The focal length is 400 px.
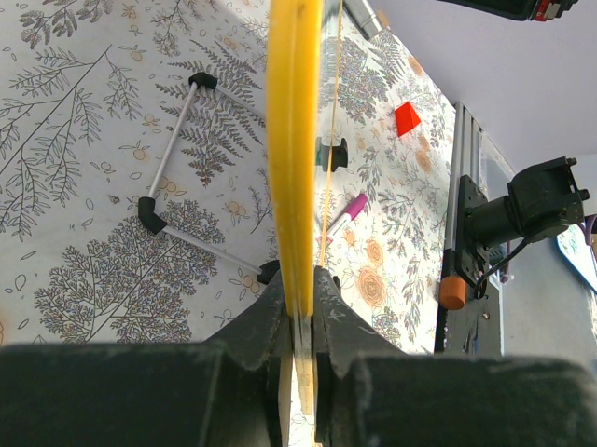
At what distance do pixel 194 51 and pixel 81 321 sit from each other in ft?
0.81

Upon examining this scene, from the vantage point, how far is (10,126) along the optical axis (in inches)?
9.27

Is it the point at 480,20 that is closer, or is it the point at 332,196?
the point at 332,196

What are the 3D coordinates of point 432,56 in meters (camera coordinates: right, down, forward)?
(0.245, -0.307, 0.729)

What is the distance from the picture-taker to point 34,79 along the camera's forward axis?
0.834 ft

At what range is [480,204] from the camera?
63.1 cm

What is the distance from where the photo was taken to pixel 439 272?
0.49 metres

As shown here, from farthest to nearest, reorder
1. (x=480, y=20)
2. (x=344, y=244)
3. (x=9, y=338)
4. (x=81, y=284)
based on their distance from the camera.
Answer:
(x=480, y=20), (x=344, y=244), (x=81, y=284), (x=9, y=338)

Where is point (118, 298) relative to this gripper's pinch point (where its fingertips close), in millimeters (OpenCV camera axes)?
(-109, 24, 91)

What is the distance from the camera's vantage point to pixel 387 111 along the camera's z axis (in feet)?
1.84

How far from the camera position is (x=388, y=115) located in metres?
0.56

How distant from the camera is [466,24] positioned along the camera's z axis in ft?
2.21

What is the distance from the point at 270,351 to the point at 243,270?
236 mm

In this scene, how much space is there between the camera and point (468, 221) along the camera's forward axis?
0.57 m

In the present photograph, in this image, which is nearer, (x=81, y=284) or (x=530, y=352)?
(x=81, y=284)

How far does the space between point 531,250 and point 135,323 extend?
2.402ft

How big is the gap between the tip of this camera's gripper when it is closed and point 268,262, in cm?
17.8

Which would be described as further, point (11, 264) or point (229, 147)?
point (229, 147)

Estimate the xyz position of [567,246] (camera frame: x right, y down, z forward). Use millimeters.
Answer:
(591, 50, 860)

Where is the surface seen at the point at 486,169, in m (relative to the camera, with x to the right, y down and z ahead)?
(0.348, -0.099, 0.732)

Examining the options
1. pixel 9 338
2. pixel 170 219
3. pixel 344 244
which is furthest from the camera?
pixel 344 244

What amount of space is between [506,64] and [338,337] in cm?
78.3

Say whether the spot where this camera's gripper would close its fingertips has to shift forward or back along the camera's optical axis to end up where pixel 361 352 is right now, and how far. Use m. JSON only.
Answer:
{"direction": "back", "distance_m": 0.076}

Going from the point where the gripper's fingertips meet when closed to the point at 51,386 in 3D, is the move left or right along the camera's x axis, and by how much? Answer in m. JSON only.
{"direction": "left", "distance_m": 0.021}

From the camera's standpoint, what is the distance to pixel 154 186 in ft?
0.92

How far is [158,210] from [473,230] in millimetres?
451

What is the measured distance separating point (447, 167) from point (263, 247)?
416 mm
